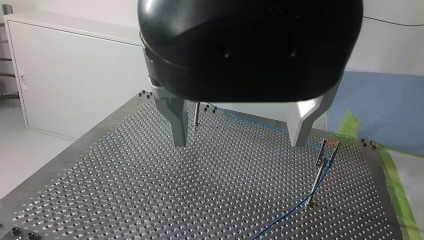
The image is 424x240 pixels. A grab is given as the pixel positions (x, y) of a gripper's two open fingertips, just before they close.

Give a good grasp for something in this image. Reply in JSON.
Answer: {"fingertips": [[309, 159], [333, 164]]}

